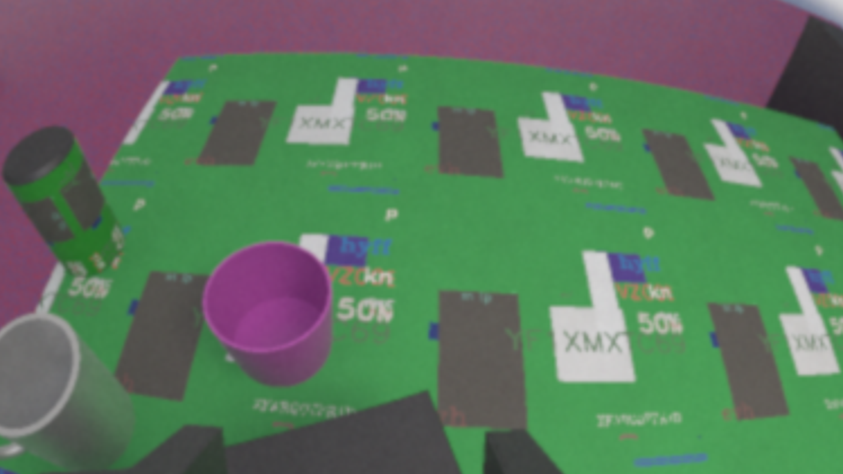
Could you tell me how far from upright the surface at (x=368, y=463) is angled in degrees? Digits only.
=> 90
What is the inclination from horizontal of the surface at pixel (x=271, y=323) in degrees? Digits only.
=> 0
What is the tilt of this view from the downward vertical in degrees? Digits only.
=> 40
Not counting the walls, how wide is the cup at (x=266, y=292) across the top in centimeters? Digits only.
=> 7.8
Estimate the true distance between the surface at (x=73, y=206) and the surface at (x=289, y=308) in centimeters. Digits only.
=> 18.6
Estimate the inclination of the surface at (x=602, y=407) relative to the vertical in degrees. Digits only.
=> 90
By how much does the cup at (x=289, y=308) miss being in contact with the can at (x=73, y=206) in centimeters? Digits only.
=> 13.3
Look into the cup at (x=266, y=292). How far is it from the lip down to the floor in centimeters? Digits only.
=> 5.9
